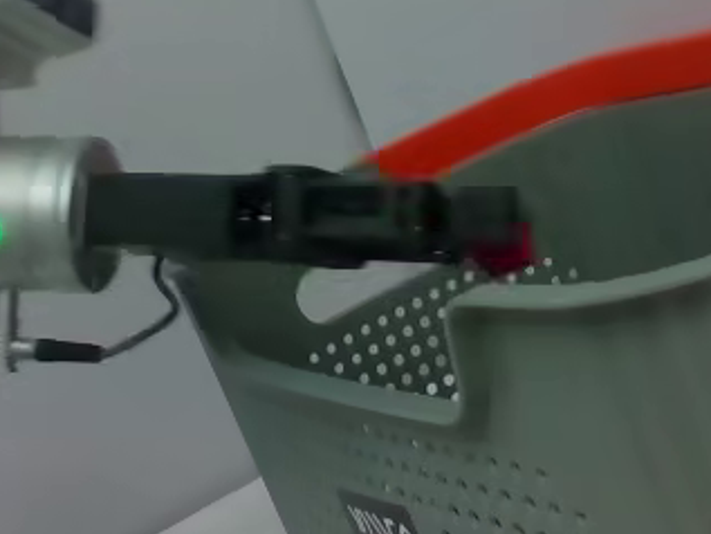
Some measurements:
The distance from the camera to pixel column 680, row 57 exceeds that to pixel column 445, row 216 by 6 in.
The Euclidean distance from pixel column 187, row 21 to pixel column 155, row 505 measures 12 in.
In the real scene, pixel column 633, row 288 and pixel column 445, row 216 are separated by 7 in, point to point.
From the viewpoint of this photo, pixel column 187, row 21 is 34 in away.
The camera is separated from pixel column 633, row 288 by 12 in.
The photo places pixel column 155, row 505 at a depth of 34 in.
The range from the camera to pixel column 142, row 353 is 34 in.
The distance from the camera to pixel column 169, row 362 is 34 in.
